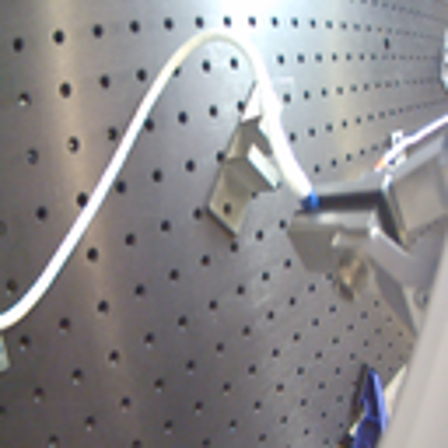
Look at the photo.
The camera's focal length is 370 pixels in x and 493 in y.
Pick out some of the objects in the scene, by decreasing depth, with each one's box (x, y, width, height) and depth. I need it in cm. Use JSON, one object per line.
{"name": "blue plastic clip", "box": [354, 368, 34, 80], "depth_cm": 34.7}
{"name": "metal bracket", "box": [210, 88, 70, 146], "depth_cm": 24.4}

